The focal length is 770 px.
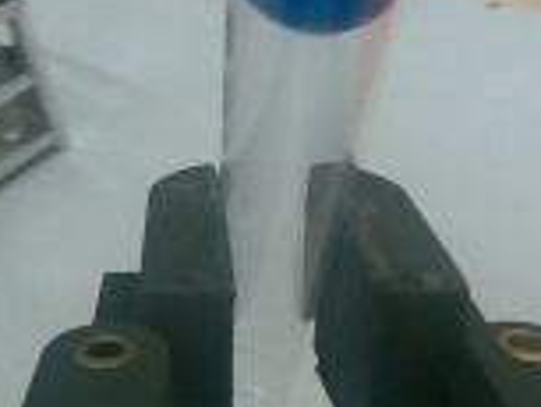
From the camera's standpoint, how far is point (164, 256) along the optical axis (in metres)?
0.084

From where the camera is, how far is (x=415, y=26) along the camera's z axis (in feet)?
1.272

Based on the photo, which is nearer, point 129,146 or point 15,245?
point 15,245

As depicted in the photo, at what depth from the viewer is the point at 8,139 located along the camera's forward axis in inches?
12.75

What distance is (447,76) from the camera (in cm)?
35.3

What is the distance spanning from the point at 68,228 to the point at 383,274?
0.239 m

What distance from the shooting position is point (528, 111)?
12.95 inches

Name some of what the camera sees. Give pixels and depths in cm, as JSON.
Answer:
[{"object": "blue-capped tube", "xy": [305, 83], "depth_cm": 6.5}]

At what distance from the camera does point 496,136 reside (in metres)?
0.319

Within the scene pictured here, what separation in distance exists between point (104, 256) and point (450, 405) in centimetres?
22.4

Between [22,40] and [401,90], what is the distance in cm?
16.4

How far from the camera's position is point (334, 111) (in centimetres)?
6.8

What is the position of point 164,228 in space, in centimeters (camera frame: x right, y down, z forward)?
(-1.2, 0.3, 8.9)

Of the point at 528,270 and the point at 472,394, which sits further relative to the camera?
the point at 528,270

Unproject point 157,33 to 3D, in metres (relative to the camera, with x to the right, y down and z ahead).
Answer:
(-0.060, -0.089, 0.407)

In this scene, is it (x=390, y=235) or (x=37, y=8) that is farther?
(x=37, y=8)

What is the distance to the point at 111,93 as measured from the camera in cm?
36.9
